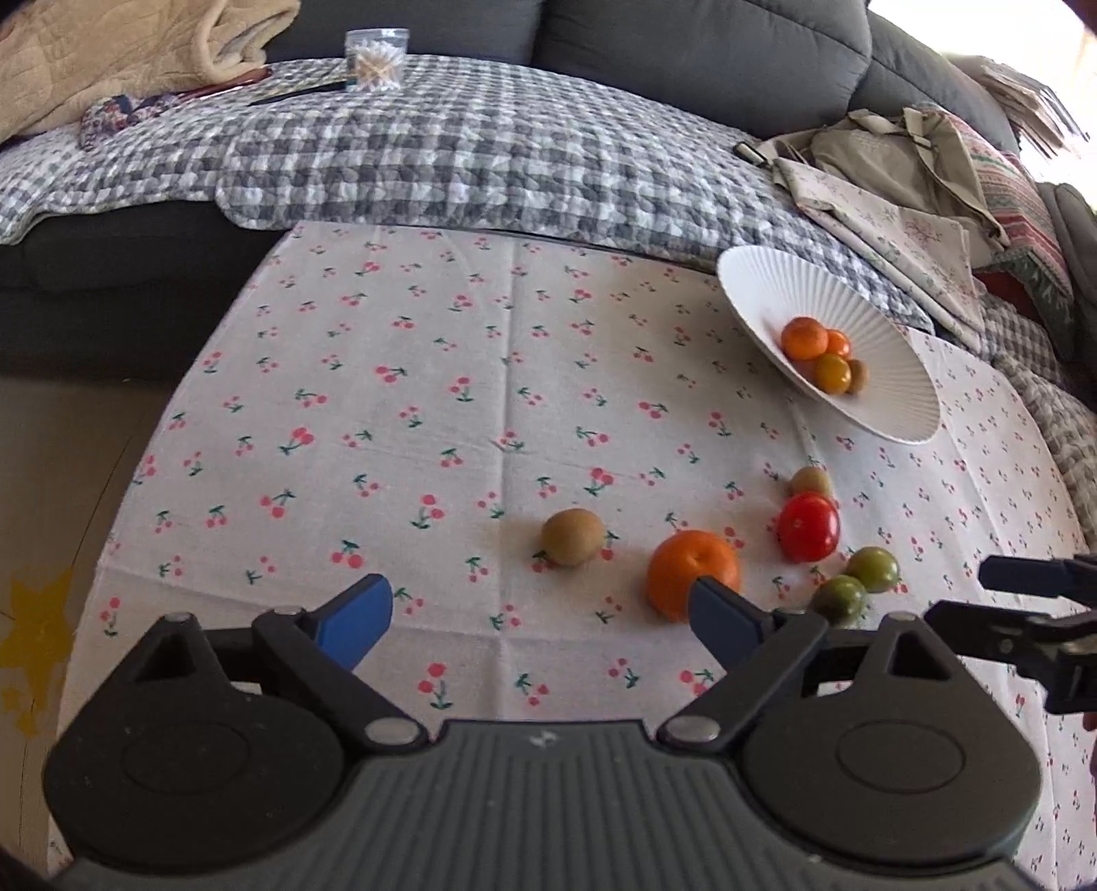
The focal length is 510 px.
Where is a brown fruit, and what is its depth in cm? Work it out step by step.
Position in the image: (573, 536)
Edge pixels: (542, 552), (602, 522)
Size in pixels = sqrt((602 - 542)^2 + (552 - 522)^2) = 67 px
Real size: about 3.0 cm
Depth = focal length * real size / size in pixels = 510 * 3.0 / 67 = 22.8 cm
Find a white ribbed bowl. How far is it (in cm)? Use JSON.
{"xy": [762, 295], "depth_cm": 37.1}
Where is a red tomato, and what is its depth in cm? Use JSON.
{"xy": [810, 526], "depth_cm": 23.6}
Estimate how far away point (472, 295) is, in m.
0.333
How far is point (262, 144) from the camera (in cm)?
34.3
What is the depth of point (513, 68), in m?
0.620
